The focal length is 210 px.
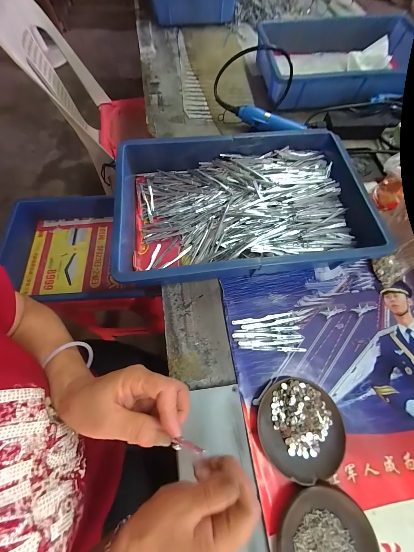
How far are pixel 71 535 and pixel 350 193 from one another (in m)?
0.59

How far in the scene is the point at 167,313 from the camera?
1.156 feet

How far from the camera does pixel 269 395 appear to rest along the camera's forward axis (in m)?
0.30

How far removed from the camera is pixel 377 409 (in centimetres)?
30.5

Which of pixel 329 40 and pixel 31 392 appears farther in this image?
pixel 329 40

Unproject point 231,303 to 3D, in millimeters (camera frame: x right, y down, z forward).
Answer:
(42, 48, 360)

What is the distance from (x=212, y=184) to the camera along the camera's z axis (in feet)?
1.36

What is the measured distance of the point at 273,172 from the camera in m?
0.41

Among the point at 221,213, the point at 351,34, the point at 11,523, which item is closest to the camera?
the point at 11,523

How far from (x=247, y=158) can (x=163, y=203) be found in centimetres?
20.0

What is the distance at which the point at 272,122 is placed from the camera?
0.48m

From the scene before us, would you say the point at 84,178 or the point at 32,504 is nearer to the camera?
the point at 32,504

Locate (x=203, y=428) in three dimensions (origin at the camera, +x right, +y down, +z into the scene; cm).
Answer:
(-0.5, 21.3, 29.3)

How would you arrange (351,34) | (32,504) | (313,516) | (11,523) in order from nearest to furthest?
1. (11,523)
2. (32,504)
3. (313,516)
4. (351,34)

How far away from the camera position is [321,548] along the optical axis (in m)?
0.24

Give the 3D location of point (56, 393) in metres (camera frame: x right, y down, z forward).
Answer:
(-0.155, 0.121, 0.216)

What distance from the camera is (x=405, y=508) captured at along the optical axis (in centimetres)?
26.7

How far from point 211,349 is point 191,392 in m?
0.07

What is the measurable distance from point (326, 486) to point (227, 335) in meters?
0.22

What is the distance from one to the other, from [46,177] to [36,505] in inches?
65.84

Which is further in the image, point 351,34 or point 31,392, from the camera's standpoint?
point 351,34

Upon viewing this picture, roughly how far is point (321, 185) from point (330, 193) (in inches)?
0.86

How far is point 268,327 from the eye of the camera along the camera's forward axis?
34.2 centimetres
